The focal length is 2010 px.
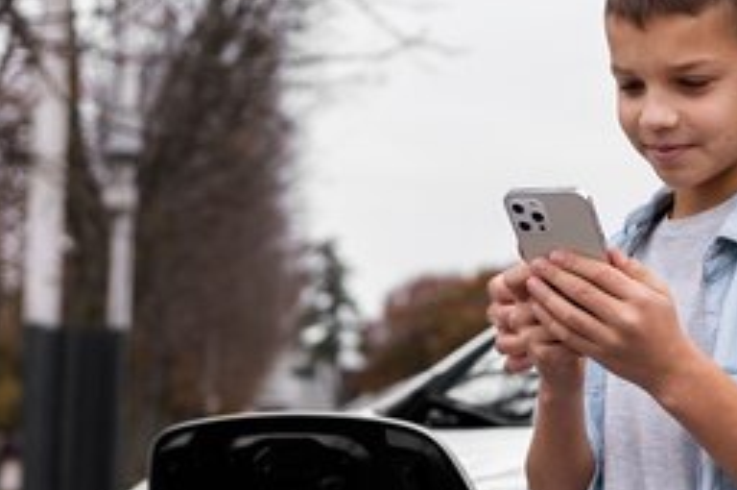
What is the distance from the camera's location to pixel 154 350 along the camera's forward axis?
31078 mm

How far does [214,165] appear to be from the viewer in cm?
2580

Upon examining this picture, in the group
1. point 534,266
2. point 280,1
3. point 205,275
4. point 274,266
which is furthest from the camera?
point 274,266

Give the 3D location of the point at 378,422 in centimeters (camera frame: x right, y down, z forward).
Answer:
(2, 28, 322)

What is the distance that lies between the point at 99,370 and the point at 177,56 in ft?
11.1

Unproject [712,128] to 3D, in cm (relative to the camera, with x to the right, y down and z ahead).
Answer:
(36, -12, 212)

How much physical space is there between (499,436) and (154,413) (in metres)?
28.4

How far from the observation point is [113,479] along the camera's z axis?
695 inches

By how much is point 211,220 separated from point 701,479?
2823 cm

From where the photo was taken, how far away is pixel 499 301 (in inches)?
83.2

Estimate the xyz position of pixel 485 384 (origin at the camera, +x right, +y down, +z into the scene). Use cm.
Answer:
(26, 31, 449)

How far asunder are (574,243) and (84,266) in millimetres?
21928

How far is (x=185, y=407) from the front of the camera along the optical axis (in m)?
52.0

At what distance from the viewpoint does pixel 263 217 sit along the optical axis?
39.5 meters

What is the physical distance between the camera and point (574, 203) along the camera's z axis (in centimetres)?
197

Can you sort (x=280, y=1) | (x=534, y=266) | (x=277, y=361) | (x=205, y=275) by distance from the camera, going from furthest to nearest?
(x=277, y=361), (x=205, y=275), (x=280, y=1), (x=534, y=266)

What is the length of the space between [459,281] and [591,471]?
77589mm

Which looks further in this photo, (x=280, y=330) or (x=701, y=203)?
(x=280, y=330)

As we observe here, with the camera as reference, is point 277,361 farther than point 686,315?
Yes

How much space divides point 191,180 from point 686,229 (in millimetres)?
23573

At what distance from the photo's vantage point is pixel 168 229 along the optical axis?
90.6 feet

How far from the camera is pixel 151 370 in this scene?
102ft

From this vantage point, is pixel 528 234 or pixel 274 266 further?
pixel 274 266
